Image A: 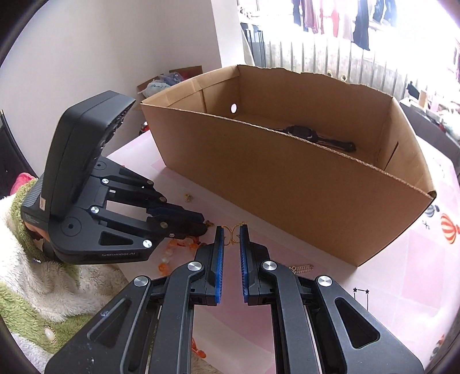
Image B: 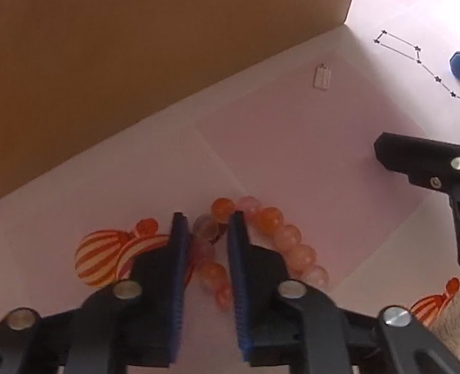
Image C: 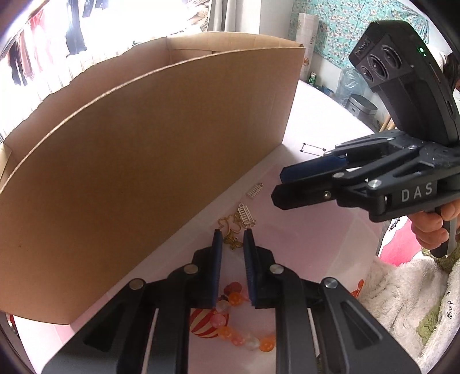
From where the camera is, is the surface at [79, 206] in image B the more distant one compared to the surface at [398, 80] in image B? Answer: No.
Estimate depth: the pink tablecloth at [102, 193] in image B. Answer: 12.9 centimetres.
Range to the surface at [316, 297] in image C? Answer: 6.5 centimetres.
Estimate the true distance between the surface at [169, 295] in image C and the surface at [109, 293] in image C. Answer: 9.9 centimetres.
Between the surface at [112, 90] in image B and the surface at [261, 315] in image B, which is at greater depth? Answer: The surface at [112, 90] in image B.
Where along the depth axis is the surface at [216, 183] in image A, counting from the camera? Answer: 19.1 centimetres.
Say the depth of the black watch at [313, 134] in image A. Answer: 25.3 centimetres.
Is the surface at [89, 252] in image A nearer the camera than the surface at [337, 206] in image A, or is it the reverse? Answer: The surface at [89, 252] in image A.
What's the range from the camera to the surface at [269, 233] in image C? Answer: 14.4 centimetres.
